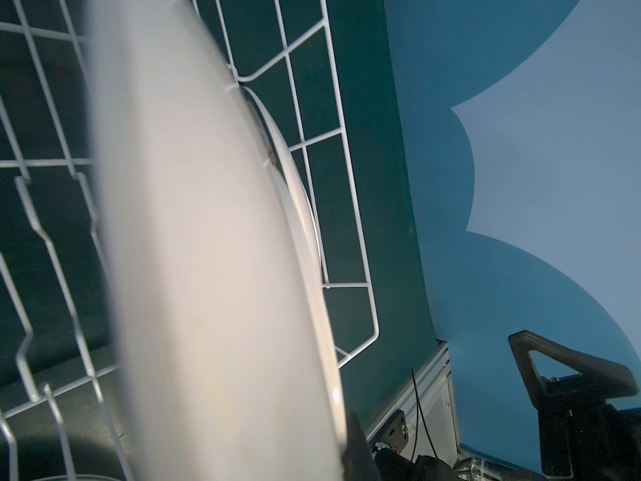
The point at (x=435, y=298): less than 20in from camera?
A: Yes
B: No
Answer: B: No
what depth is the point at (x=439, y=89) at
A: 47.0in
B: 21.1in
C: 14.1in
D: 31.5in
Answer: B: 21.1in
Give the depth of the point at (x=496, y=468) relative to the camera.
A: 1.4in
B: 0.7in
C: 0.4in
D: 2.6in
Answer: D: 2.6in
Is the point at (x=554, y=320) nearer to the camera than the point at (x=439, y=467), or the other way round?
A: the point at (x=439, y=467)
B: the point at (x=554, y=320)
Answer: A: the point at (x=439, y=467)
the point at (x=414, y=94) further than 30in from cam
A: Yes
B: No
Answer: B: No
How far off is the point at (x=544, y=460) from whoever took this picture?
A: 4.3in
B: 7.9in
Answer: B: 7.9in
